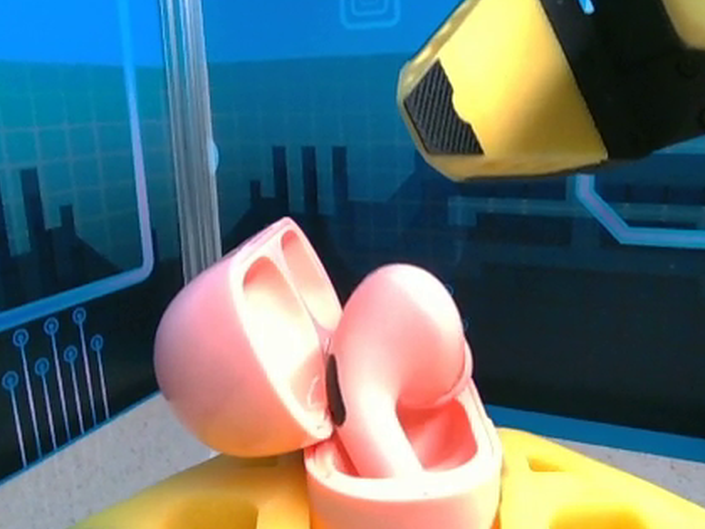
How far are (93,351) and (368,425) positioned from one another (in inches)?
30.81

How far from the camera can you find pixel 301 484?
7.6cm

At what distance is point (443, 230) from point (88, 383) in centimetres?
44.7

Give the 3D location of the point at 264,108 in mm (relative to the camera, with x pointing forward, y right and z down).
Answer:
(826, -110, -198)

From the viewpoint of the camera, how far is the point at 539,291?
2.365 feet

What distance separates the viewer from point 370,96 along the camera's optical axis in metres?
0.759

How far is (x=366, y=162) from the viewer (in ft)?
2.560

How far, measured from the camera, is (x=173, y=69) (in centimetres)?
83.5

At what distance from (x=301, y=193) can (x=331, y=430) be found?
0.774m

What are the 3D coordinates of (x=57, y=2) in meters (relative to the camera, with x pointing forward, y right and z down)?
(0.697, -0.312, -0.278)

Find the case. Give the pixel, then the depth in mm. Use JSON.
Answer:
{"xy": [402, 523], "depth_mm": 62}

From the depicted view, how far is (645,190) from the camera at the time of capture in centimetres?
64.6

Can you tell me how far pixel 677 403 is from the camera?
67.9 centimetres

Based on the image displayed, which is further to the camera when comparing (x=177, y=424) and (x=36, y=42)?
(x=177, y=424)

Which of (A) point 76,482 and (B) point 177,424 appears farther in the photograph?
(B) point 177,424

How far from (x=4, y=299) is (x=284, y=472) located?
695 millimetres

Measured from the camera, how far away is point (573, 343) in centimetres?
71.7

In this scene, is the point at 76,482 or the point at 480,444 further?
the point at 76,482
